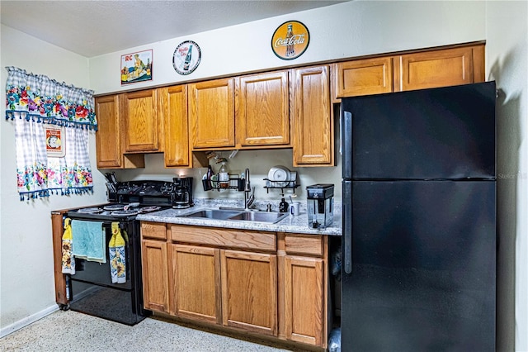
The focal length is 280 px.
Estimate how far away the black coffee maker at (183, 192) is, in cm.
280.1
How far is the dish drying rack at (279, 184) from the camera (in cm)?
244.7
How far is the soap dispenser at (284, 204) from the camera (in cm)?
249.2
